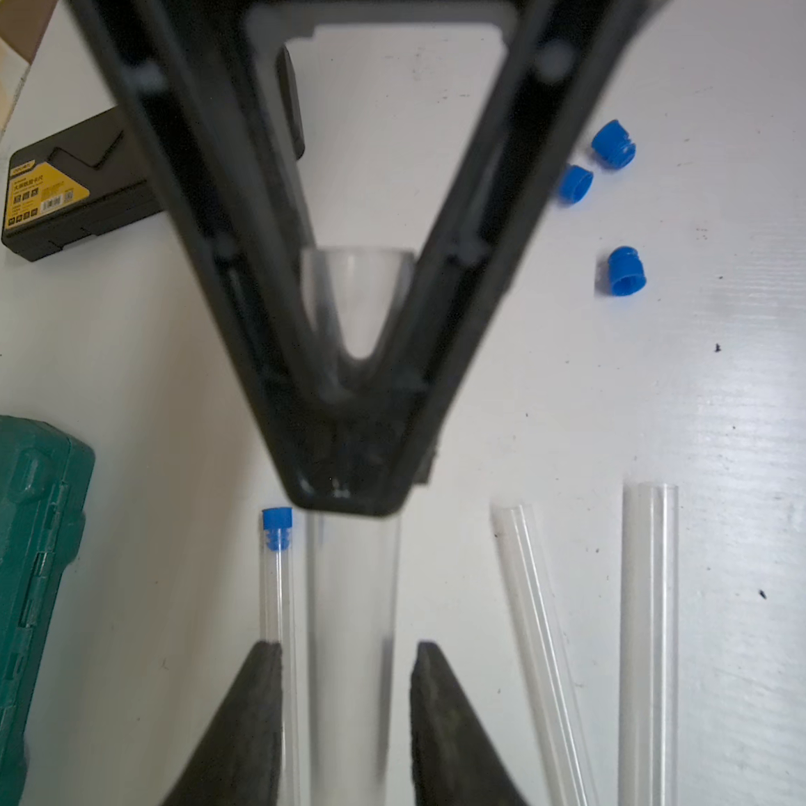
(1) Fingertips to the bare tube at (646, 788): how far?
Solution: 17.6 centimeters.
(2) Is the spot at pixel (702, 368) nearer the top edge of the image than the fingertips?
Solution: Yes.
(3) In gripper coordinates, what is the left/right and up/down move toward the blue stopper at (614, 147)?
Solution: 14.6 centimeters to the right and 8.9 centimeters up.
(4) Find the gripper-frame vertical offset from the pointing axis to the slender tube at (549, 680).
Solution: 10.5 centimeters down.
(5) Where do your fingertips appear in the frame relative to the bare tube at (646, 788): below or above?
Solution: Above.
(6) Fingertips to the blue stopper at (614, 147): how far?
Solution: 28.1 centimeters.
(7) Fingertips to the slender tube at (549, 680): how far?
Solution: 15.3 centimeters.
